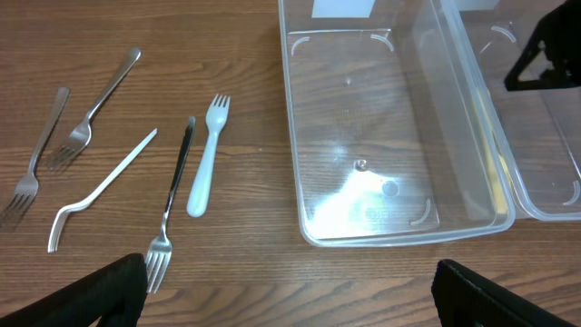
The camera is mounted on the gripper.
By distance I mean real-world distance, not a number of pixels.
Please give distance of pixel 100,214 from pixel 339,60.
about 35.2 cm
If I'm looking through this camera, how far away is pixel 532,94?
about 40.6 cm
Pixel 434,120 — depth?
about 38.1 cm
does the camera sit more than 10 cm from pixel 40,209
yes
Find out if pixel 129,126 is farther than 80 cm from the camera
no
